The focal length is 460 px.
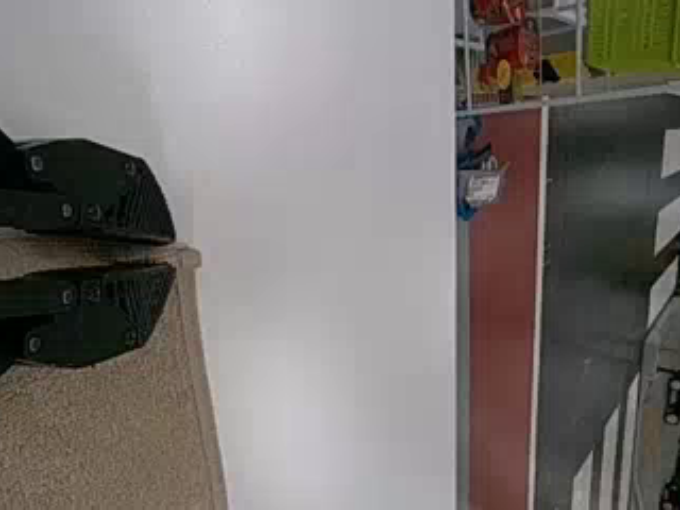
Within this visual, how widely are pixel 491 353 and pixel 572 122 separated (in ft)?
5.38

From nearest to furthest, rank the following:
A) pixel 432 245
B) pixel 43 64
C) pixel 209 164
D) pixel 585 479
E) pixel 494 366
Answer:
pixel 43 64 < pixel 209 164 < pixel 432 245 < pixel 494 366 < pixel 585 479

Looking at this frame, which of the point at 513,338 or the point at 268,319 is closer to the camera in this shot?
the point at 268,319

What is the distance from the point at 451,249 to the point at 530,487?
11.315 feet

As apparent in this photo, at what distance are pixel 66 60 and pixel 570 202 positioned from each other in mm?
3429

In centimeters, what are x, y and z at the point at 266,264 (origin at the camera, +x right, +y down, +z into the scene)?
(-4.4, 0.6, 27.3)

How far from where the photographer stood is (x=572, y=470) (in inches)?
153.94

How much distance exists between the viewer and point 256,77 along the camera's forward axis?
0.827ft

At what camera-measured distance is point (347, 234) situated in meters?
0.32

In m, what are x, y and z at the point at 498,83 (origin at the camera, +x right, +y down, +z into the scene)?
(0.426, -0.462, 1.243)

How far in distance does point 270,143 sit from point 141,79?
0.255ft

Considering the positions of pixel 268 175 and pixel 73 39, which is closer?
pixel 73 39

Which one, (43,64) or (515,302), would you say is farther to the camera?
(515,302)

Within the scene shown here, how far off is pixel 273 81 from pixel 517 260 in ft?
8.66

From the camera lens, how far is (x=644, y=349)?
5.71 m

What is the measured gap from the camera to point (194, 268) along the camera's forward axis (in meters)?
0.24

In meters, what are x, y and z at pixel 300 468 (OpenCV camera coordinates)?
(-0.027, 0.147, 0.315)

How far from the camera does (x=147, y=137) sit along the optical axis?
8.45 inches

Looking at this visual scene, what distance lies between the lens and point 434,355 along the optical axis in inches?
16.32

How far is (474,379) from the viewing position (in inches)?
98.03

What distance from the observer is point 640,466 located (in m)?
5.98

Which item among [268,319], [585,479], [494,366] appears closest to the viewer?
[268,319]

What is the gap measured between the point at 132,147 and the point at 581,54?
1.24 meters
